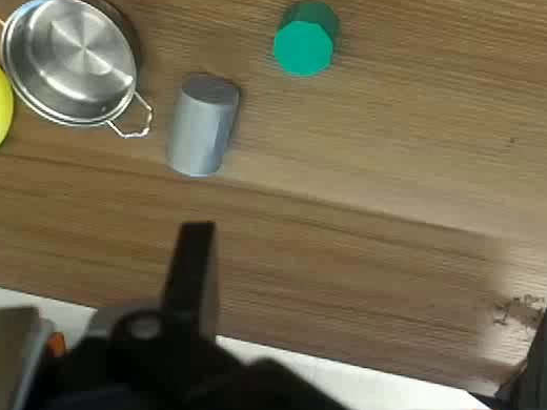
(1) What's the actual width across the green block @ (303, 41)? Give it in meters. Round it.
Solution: 0.04
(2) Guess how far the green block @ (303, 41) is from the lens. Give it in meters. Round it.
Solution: 0.48
